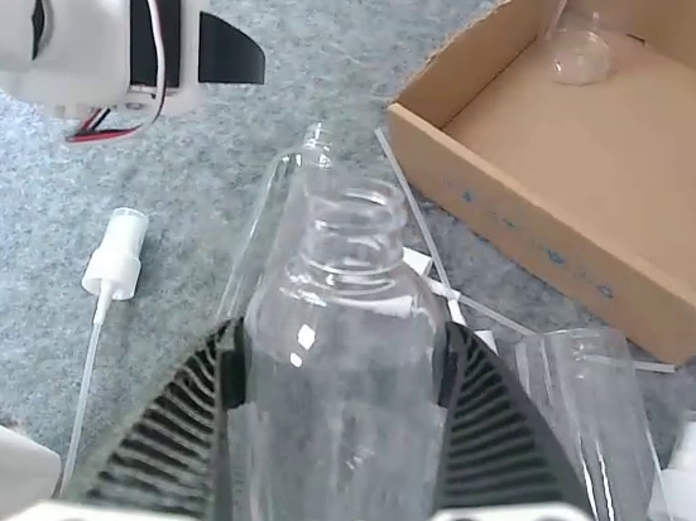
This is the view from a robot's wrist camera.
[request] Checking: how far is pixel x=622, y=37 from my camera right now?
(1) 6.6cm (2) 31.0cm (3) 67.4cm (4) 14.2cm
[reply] 2
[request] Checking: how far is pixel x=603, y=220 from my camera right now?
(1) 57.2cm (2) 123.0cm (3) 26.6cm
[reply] 3
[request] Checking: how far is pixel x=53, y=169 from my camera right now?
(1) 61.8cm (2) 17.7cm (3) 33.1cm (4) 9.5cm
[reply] 3
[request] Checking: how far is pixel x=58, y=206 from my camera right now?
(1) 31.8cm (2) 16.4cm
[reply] 1
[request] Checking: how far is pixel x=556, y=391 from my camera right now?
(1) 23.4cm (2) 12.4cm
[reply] 1
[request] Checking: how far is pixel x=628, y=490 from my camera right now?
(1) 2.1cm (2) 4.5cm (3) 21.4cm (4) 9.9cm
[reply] 3
